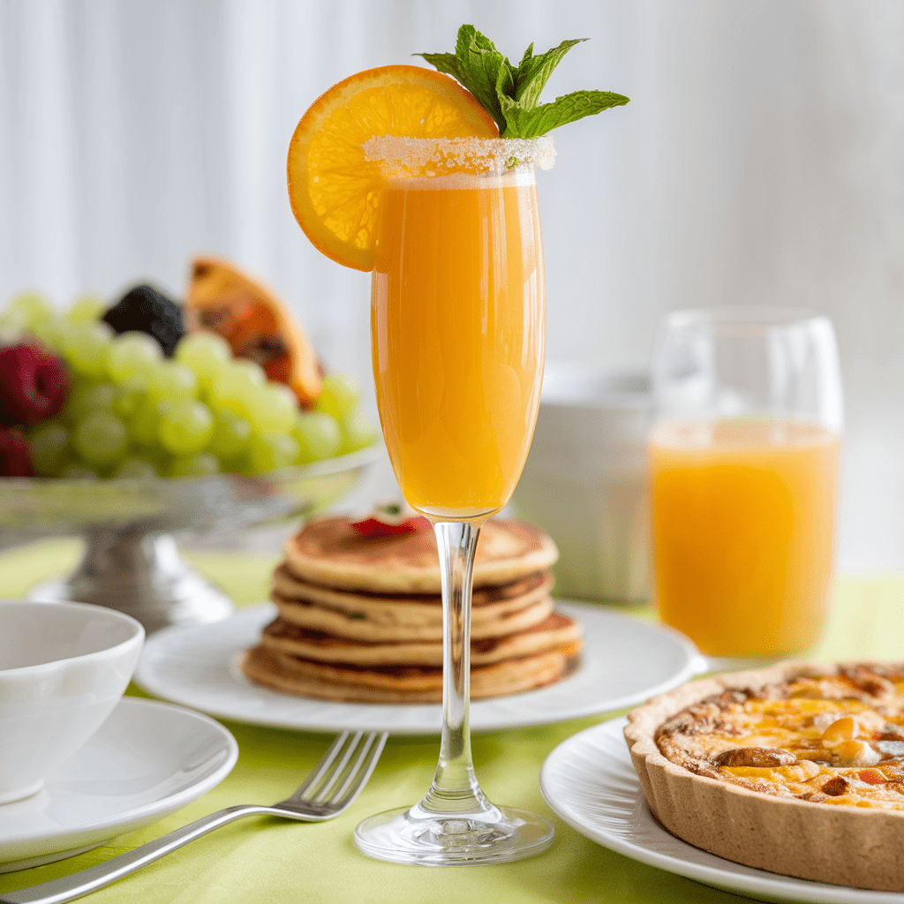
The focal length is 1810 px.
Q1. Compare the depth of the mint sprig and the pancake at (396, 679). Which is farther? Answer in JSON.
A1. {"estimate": "pancake"}

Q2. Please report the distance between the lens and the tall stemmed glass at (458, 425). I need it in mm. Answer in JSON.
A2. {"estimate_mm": 580}

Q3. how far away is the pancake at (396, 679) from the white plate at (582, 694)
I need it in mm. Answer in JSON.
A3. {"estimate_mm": 70}

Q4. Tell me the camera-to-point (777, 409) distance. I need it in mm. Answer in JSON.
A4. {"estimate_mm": 806}

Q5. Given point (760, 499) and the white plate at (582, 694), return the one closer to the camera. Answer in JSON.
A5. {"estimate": "white plate at (582, 694)"}

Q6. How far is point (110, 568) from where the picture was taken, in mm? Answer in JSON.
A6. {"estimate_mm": 850}

